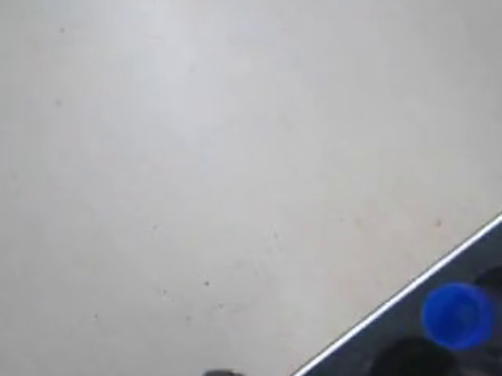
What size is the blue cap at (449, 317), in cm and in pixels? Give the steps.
Real size ≈ 1.2 cm
Endpoints: (423, 317), (493, 317)
Size in the image = 493 - 423 = 70 px
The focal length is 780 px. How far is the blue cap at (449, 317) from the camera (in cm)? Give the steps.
Depth = focal length · real size / size in the image = 780 · 1.2 / 70 = 13.4 cm
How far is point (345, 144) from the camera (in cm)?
27.4
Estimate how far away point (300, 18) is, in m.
0.289
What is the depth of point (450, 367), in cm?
16.6
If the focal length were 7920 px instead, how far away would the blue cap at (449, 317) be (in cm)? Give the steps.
Depth = focal length · real size / size in the image = 7920 · 1.2 / 70 = 135.8 cm
